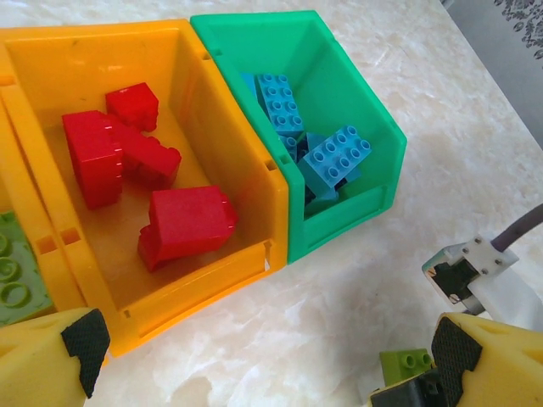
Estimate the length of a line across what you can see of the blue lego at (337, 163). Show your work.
Physical size ≈ 3.1 cm
Edges: (321, 144), (346, 174)
Size in pixels = √((346 - 321)² + (174 - 144)²) = 39 px
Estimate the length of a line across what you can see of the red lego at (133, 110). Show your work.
Physical size ≈ 3.0 cm
Edges: (117, 115), (158, 103)
Size in pixels = √((158 - 117)² + (115 - 103)²) = 43 px
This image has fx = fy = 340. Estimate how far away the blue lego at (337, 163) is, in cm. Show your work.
Distance from the camera = focal length · physical size / size in pixels = 340 · 3.1 / 39 = 27.0 cm
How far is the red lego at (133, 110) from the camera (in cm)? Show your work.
Distance from the camera = focal length · physical size / size in pixels = 340 · 3.0 / 43 = 23.7 cm
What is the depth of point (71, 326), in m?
0.079
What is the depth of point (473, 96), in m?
0.492
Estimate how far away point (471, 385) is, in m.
0.078
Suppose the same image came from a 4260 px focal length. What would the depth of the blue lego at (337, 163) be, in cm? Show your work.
Distance from the camera = focal length · physical size / size in pixels = 4260 · 3.1 / 39 = 338.6 cm
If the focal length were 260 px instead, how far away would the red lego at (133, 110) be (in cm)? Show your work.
Distance from the camera = focal length · physical size / size in pixels = 260 · 3.0 / 43 = 18.1 cm
